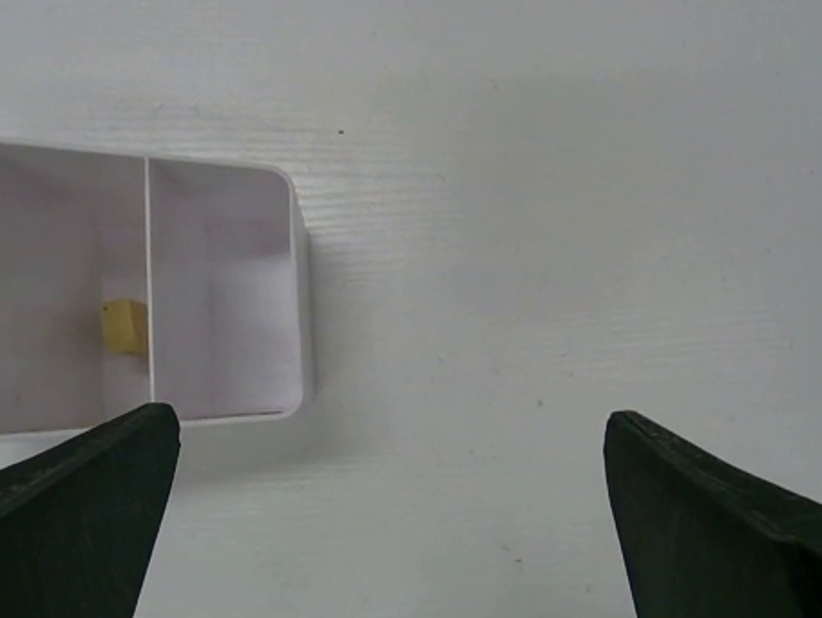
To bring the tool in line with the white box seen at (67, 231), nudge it left.
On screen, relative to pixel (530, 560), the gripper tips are higher.
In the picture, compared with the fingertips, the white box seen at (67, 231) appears higher.
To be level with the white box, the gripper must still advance 126 millimeters.
